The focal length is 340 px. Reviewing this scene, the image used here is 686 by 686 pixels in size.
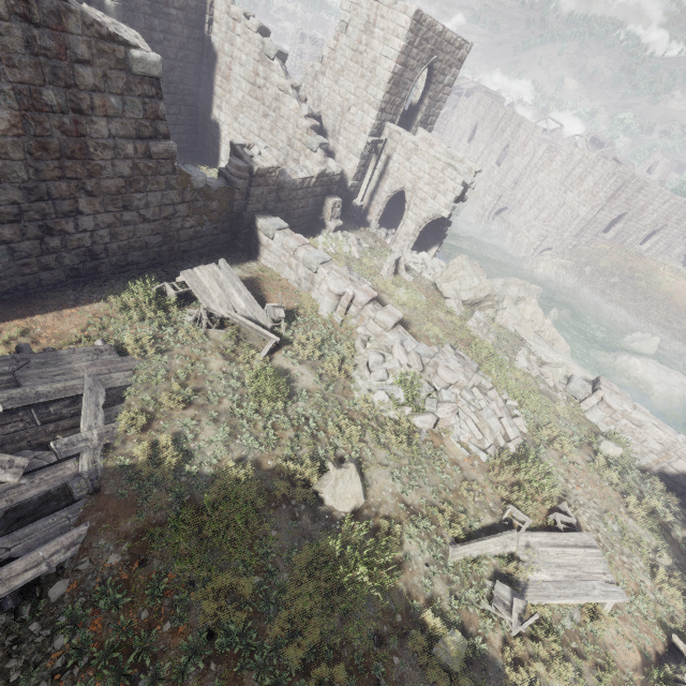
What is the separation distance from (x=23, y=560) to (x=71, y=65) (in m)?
9.10

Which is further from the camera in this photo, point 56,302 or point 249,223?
point 249,223

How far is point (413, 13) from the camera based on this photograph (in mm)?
15492

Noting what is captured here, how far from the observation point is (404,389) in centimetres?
1012

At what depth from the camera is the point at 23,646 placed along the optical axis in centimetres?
470

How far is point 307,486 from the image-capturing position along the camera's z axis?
760 centimetres

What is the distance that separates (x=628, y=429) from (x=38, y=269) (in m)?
20.1

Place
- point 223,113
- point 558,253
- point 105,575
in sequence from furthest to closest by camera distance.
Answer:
point 558,253
point 223,113
point 105,575

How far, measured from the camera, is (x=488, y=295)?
1755cm

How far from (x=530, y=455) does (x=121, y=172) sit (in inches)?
539

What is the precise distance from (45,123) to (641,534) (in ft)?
58.1

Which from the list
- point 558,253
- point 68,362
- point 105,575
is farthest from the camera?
point 558,253

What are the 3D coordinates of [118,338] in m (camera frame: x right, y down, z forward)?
(-5.90, -0.13, 9.01)

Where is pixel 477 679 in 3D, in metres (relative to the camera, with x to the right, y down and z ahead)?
(2.30, 5.74, 5.86)

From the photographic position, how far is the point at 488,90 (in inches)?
2452

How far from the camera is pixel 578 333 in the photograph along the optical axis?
26891 millimetres

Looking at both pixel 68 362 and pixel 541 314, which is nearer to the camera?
pixel 68 362

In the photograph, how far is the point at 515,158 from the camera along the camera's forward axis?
42.9 metres

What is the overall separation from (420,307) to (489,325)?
3.45m

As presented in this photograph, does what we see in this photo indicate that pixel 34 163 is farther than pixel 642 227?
No

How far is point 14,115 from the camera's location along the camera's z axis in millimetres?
6789

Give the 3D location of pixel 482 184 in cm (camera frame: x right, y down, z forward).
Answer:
(1936, -2188, 4747)

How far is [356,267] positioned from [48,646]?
14.6 m
